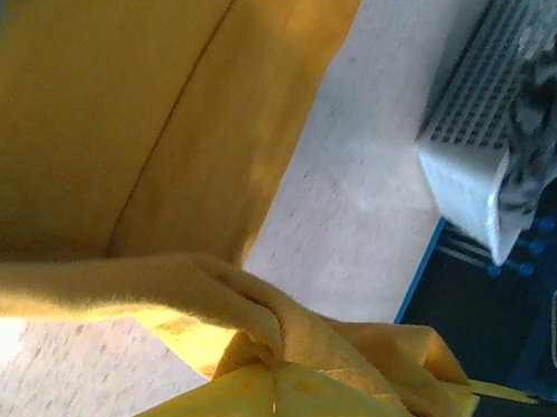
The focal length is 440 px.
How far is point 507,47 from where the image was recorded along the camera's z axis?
1.535 feet

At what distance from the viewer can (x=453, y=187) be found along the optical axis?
49.2 centimetres

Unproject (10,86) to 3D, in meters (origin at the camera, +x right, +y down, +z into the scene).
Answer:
(-0.103, -0.047, 0.166)

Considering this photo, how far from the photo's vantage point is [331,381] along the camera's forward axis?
0.08 m

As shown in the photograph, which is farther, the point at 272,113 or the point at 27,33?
the point at 272,113

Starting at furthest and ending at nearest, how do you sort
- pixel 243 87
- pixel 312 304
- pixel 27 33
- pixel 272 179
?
pixel 312 304 → pixel 272 179 → pixel 243 87 → pixel 27 33

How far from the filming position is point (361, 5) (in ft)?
1.08

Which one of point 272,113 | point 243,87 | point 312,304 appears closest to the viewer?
point 243,87

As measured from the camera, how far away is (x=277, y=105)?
0.949 feet

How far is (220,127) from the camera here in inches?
10.12

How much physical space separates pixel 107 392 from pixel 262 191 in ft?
0.54

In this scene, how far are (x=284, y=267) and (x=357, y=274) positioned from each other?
153 mm

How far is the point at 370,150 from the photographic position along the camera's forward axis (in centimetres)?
42.0

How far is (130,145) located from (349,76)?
0.657 ft

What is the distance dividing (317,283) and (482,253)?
38.5 centimetres

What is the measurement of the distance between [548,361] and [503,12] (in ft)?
1.54

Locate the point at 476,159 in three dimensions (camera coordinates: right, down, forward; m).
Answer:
(0.193, -0.047, 0.431)

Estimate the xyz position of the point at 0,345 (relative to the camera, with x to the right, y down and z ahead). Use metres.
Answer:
(-0.132, 0.065, 0.200)

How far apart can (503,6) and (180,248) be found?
46.4cm

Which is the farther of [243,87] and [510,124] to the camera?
[510,124]

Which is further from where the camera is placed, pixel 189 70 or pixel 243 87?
pixel 243 87

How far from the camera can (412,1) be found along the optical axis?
38.6 cm

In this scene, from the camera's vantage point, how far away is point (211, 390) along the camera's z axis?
75mm
